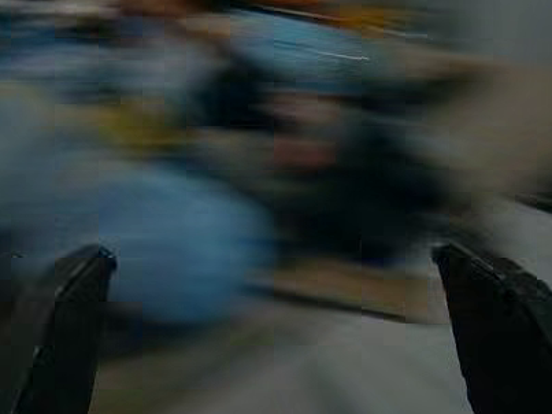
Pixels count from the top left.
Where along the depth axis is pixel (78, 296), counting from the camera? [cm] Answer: 8.7 cm, roughly.
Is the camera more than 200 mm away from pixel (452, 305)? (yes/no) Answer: no
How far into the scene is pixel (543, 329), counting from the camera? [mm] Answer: Approximately 78 mm.
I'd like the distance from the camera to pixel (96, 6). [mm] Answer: The depth is 703 mm.
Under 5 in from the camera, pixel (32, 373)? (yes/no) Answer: yes
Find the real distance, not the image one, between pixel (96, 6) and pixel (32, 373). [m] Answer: It comes to 0.723 m.
